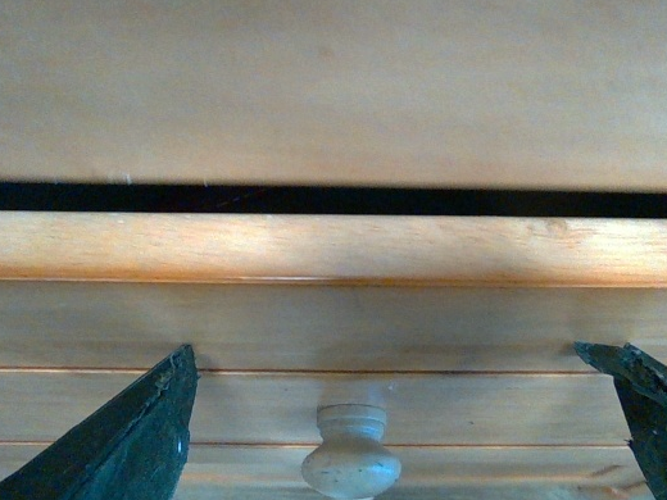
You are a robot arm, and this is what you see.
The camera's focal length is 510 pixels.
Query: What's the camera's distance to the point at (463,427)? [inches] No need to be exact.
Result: Around 5 inches.
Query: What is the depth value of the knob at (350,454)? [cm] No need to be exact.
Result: Around 11 centimetres.
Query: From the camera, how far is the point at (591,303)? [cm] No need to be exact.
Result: Around 8 centimetres.
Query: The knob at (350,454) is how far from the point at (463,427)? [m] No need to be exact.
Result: Around 0.04 metres.
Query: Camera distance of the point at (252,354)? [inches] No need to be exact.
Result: Around 4 inches.
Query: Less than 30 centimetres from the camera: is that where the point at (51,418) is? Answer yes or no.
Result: Yes.
